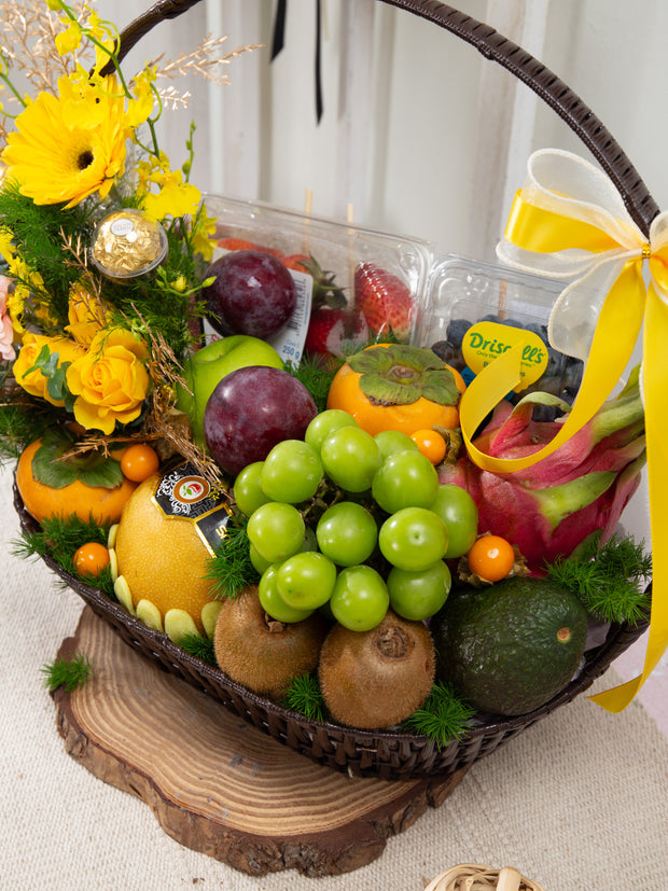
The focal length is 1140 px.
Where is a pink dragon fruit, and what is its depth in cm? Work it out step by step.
Position in the image: (558, 477)
Endpoints: (478, 514), (642, 434)
Apparent size = √((642 - 478)² + (514 - 434)²) = 182 px
Real size ≈ 8.9 cm
Distance from the camera = focal length × real size / apparent size = 1140 × 8.9 / 182 = 55.7 cm
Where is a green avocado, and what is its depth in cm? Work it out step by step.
Position in the image: (510, 643)
Endpoints: (439, 662), (586, 624)
Apparent size = √((586 - 439)² + (662 - 624)²) = 152 px
Real size ≈ 6.9 cm
Distance from the camera = focal length × real size / apparent size = 1140 × 6.9 / 152 = 51.8 cm
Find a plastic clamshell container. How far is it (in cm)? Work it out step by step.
Position in the image: (326, 244)
Endpoints: (206, 207), (428, 274)
Apparent size = √((428 - 206)² + (274 - 207)²) = 232 px
Real size ≈ 15.1 cm
Distance from the camera = focal length × real size / apparent size = 1140 × 15.1 / 232 = 74.2 cm
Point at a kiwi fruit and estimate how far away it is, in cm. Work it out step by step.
Position in the image: (376, 672)
Endpoints: (324, 701), (432, 641)
Apparent size = √((432 - 324)² + (701 - 641)²) = 124 px
Real size ≈ 5.5 cm
Distance from the camera = focal length × real size / apparent size = 1140 × 5.5 / 124 = 50.6 cm
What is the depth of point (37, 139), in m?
0.597
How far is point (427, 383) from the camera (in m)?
0.611
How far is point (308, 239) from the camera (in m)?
0.752
